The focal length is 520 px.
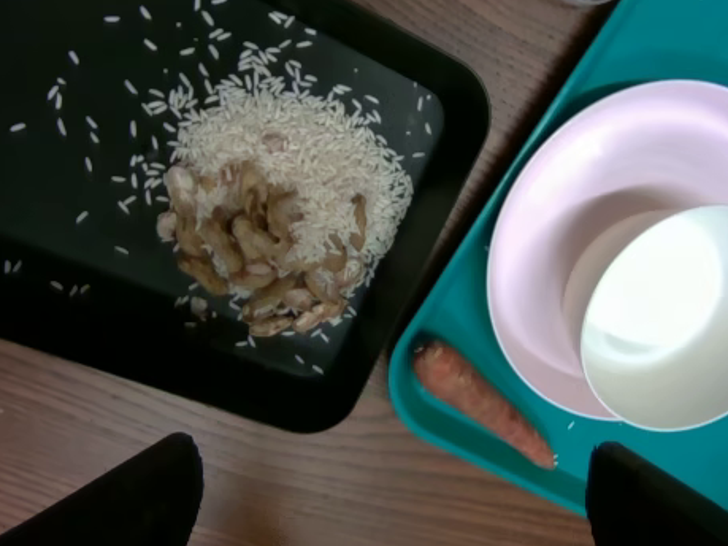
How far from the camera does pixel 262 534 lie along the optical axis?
1.033 ft

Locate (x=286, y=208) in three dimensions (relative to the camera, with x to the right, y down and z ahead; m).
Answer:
(-0.035, -0.029, 0.239)

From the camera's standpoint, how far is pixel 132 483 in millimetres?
74

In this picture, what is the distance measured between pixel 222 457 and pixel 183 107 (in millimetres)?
190

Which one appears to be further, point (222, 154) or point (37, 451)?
point (37, 451)

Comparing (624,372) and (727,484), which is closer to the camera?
(624,372)

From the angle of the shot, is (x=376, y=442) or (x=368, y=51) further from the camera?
(x=376, y=442)

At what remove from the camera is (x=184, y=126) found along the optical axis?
0.242 meters

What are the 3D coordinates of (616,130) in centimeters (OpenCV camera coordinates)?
(12.7, -7.2, 25.2)

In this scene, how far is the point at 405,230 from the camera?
0.262 m

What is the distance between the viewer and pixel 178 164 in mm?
247

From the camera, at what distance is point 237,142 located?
24.2 centimetres

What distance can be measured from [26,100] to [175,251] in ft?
0.294

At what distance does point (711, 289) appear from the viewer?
278 mm

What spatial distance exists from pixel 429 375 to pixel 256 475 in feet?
0.403

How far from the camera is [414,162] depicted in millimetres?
257

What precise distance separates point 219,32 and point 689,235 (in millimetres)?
261
